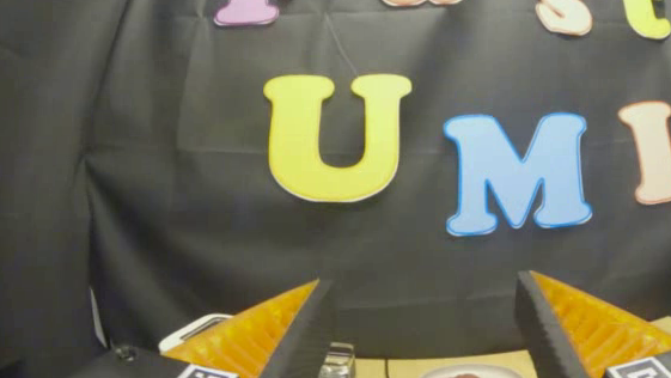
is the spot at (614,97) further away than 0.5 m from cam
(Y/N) Y
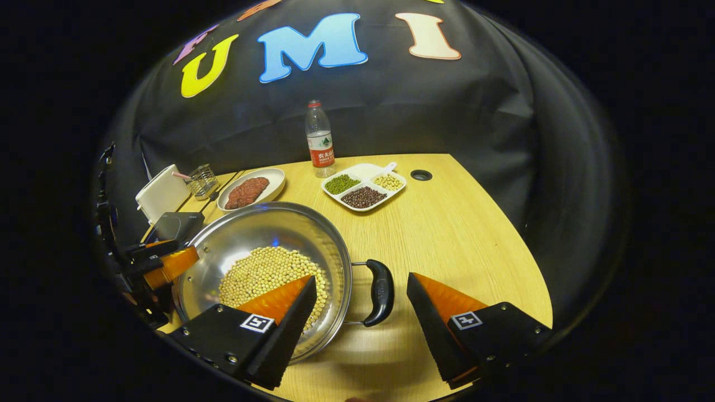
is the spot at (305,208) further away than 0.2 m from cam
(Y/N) Y
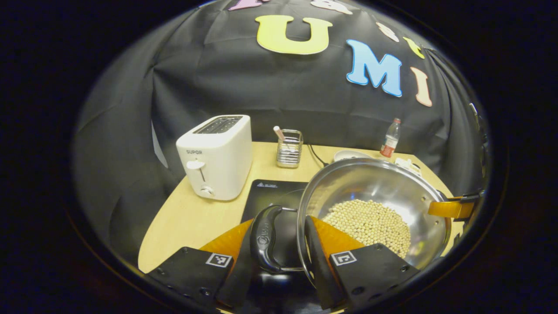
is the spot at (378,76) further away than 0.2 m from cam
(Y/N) Y
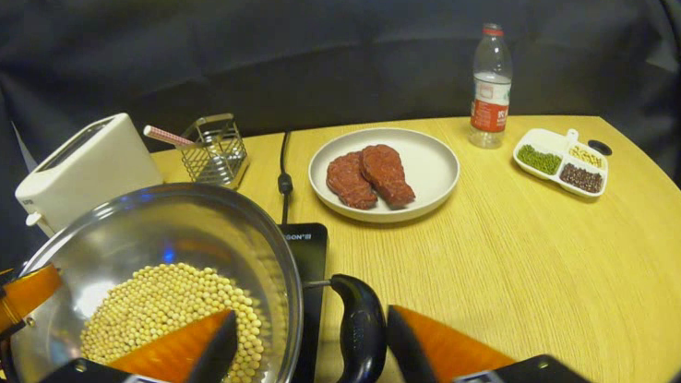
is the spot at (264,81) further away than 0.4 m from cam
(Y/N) Y
